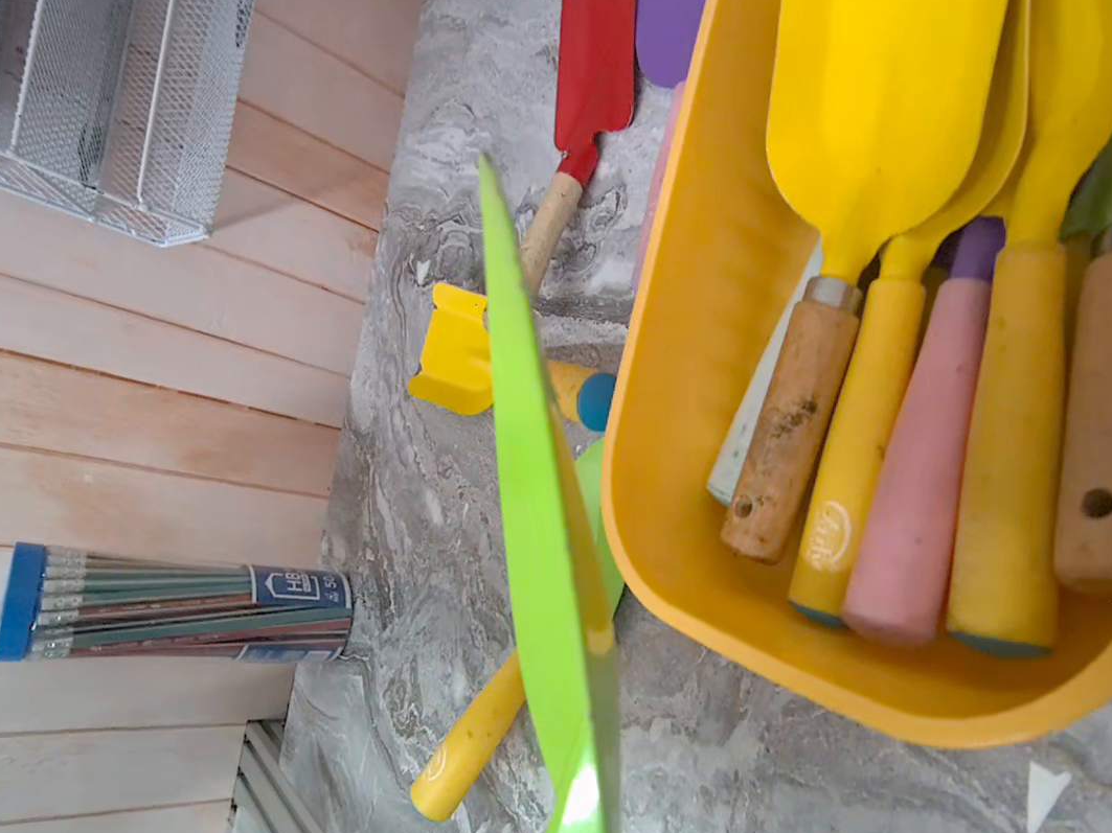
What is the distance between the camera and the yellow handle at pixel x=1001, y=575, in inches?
6.8 inches, roughly.

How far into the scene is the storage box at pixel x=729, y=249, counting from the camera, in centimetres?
25.5 centimetres or so.

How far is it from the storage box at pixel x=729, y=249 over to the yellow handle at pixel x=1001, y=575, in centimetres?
Roughly 14.2 centimetres in a straight line.

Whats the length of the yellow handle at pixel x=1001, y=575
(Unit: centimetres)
10.1 centimetres.

